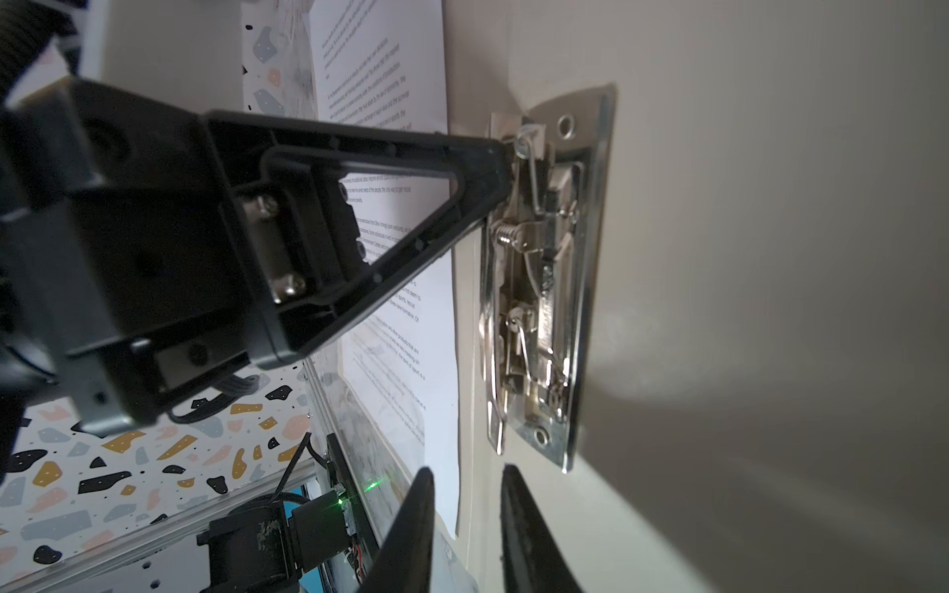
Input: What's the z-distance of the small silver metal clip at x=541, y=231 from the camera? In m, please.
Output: About 0.093 m
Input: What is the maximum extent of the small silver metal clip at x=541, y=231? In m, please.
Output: About 0.098 m
